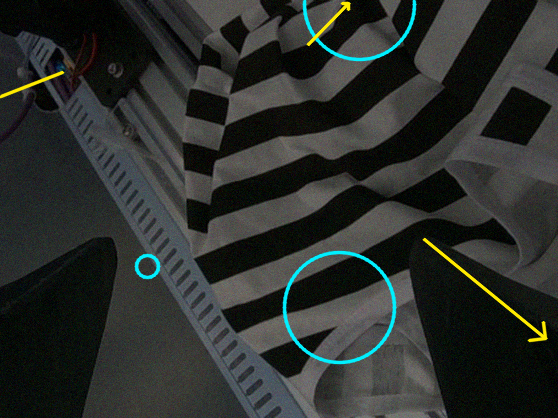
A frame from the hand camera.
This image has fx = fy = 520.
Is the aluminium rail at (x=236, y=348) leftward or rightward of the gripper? Left
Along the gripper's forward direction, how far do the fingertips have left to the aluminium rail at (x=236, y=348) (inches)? Approx. 2.8 in
